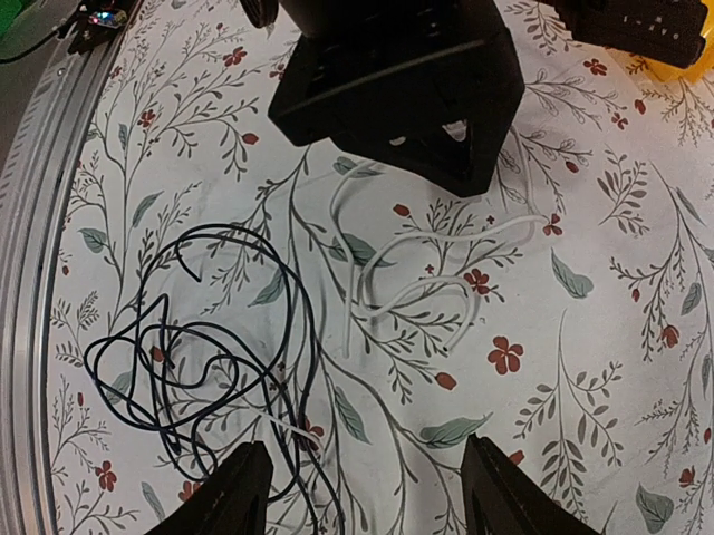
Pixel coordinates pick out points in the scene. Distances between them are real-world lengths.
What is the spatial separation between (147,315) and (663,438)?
0.28 metres

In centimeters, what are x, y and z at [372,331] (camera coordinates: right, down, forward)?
(0.6, 3.0, 16.9)

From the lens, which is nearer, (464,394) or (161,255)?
(464,394)

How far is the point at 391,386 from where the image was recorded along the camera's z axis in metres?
0.16

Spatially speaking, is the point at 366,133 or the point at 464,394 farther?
the point at 464,394

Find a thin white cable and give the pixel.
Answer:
(414, 285)

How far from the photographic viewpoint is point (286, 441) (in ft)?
0.52

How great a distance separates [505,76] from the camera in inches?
3.00

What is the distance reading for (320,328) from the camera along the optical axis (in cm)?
17.2

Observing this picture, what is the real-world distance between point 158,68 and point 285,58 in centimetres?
11.3

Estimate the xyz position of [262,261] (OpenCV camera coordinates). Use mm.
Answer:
(-48, -2, 186)

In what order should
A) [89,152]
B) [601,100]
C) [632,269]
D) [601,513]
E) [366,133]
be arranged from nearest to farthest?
[366,133] → [601,513] → [632,269] → [601,100] → [89,152]

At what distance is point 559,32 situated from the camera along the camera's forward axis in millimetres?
206

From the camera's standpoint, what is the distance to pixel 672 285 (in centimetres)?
15.2

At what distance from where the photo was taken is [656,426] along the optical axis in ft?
0.44

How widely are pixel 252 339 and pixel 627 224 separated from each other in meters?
0.20

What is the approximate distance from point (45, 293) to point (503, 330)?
0.29 m

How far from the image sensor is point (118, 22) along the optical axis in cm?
26.9
